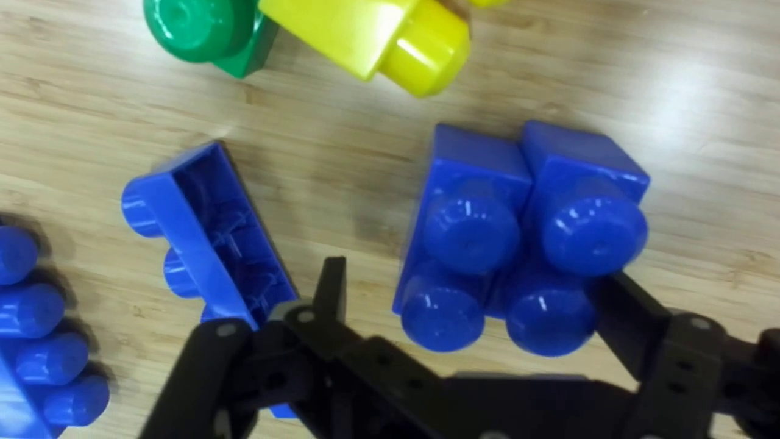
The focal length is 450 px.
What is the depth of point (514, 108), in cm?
16.4
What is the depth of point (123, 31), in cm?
16.6
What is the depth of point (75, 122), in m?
0.187
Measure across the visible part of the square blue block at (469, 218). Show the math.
Real span ≈ 7.6 cm
Endpoints: (438, 350), (490, 136)
Apparent span = sqrt((490 - 438)^2 + (350 - 136)^2) = 220 px
